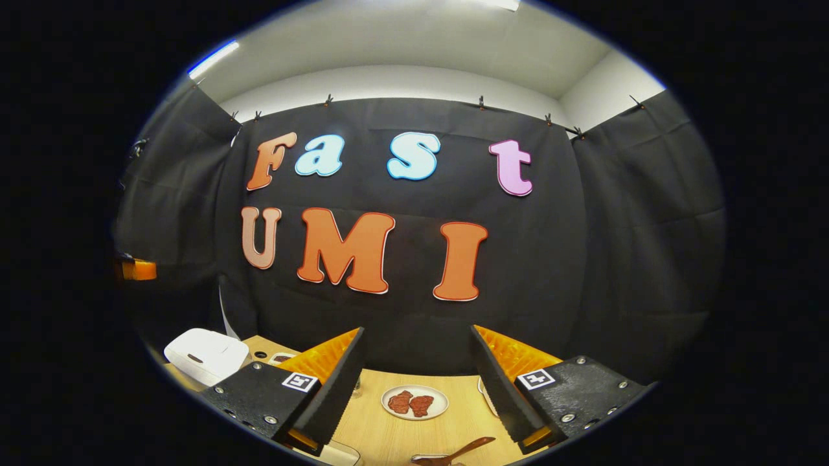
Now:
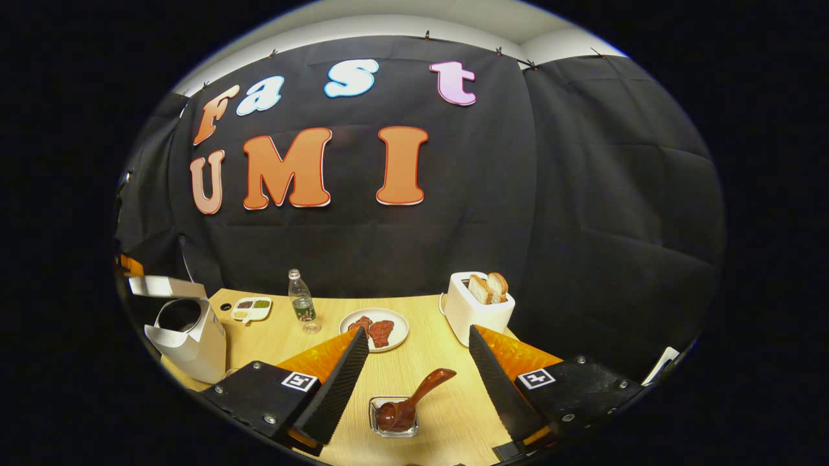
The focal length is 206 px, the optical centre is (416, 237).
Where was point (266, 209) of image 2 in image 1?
[321, 284]
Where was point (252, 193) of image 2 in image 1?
[307, 265]
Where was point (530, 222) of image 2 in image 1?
[574, 310]
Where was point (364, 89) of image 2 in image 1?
[427, 173]
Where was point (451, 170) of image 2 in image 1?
[507, 266]
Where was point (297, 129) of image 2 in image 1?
[360, 210]
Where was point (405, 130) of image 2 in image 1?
[466, 226]
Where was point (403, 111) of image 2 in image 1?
[465, 204]
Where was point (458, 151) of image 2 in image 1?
[515, 246]
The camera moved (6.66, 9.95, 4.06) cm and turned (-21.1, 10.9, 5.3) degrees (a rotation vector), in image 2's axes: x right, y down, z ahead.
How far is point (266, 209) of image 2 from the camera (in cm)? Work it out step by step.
Match in image 1: (321, 284)
Lens distortion: too large to triangulate
Depth ≈ 59.2 cm
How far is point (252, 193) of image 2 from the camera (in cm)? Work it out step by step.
Match in image 1: (307, 265)
Lens distortion: too large to triangulate
Depth ≈ 55.8 cm
